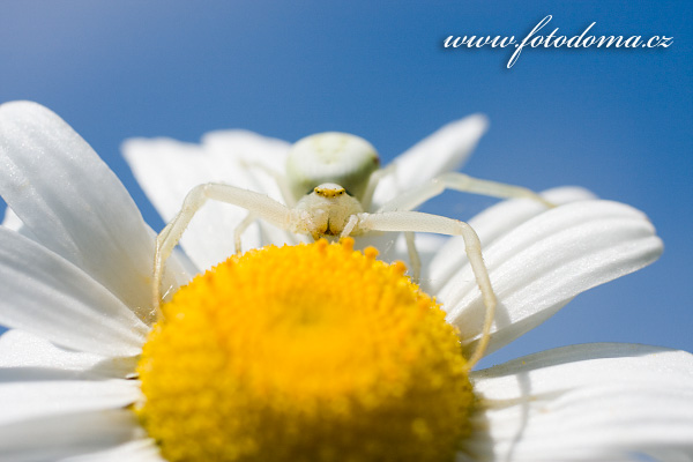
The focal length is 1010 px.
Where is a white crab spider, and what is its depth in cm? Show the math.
Position in the image: (341, 208)
Endpoints: (185, 198), (549, 205)
Apparent size = sqrt((549 - 185)^2 + (205 - 198)^2) = 364 px
Actual size ≈ 2.1 cm
Depth = focal length * actual size / apparent size = 1010 * 2.1 / 364 = 5.8 cm
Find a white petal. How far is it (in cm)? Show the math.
Position in the image: (550, 266)
Endpoints: (448, 319), (645, 217)
Apparent size = sqrt((645 - 448)^2 + (319 - 217)^2) = 222 px
Actual size ≈ 1.1 cm
Depth = focal length * actual size / apparent size = 1010 * 1.1 / 222 = 5.0 cm
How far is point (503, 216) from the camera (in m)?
0.061
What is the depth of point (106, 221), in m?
0.052
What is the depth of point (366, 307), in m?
0.045
